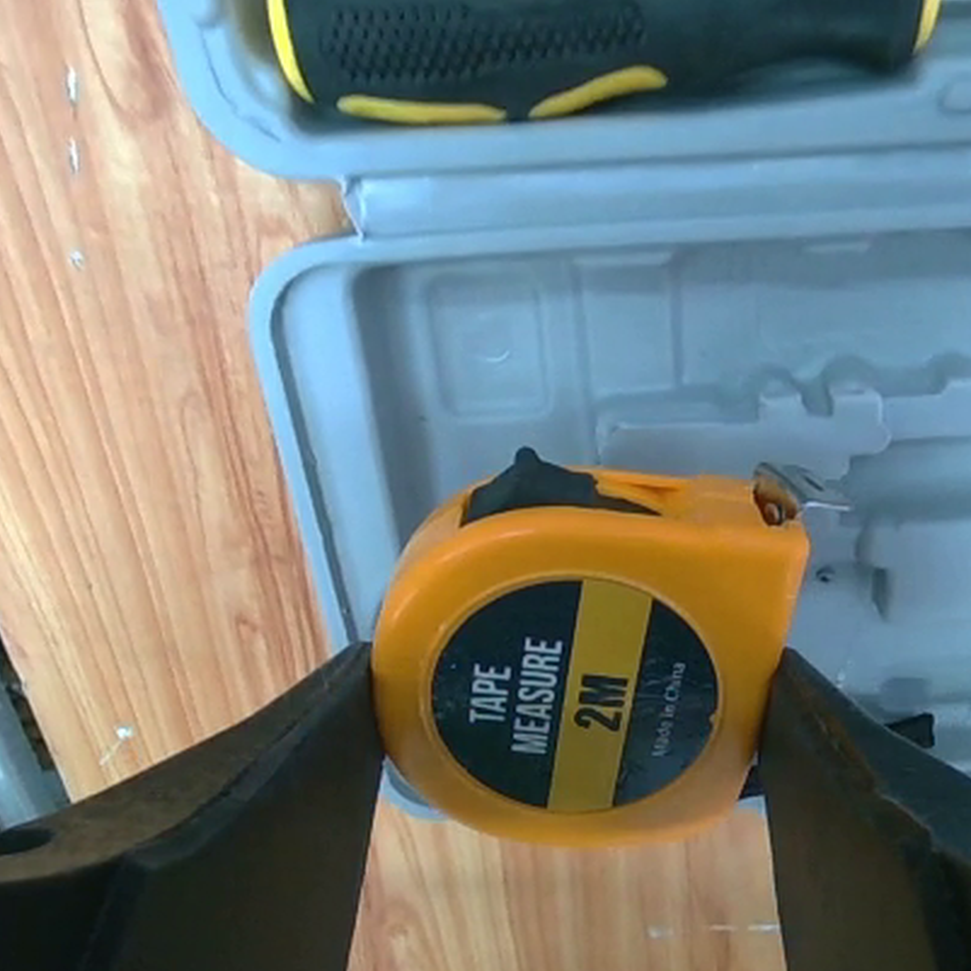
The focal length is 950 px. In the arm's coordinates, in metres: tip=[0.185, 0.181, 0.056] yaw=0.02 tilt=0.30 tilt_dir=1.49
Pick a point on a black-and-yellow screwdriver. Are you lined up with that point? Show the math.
Black-and-yellow screwdriver: at (376, 44)
Going straight down, the gripper lands at: (574, 669)
Error right in the picture ~ -0.023 m
Error up in the picture ~ 0.086 m
Picture right, in the arm's axes = (cos(yaw), sin(yaw)) = (cos(0.02), sin(0.02)) = (1.000, 0.020)
Picture up, in the arm's axes = (-sin(yaw), cos(yaw)) = (-0.020, 1.000)
Move = error right * picture right + error up * picture up = -0.023 * (1.000, 0.020) + 0.086 * (-0.020, 1.000) = (-0.025, 0.086) m
Target = tip + move = (0.185, 0.181) + (-0.025, 0.086) = (0.160, 0.267) m
Distance to move = sqrt((-0.025)**2 + 0.086**2) = 0.090 m
Lined up (within 0.02 m)? 0.090 >= 0.02, so no
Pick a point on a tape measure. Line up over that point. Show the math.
Tape measure: at (582, 630)
Going straight down, the gripper lands at: (574, 669)
Error right in the picture ~ 0.001 m
Error up in the picture ~ 0.020 m
Picture right, in the arm's axes = (cos(yaw), sin(yaw)) = (cos(0.02), sin(0.02)) = (1.000, 0.020)
Picture up, in the arm's axes = (-sin(yaw), cos(yaw)) = (-0.020, 1.000)
Move = error right * picture right + error up * picture up = 0.001 * (1.000, 0.020) + 0.020 * (-0.020, 1.000) = (0.001, 0.020) m
Target = tip + move = (0.185, 0.181) + (0.001, 0.020) = (0.186, 0.201) m
Distance to move = sqrt(0.001**2 + 0.020**2) = 0.02002 m
Lined up before the move (within 0.02 m)? 0.02002 >= 0.02, so no
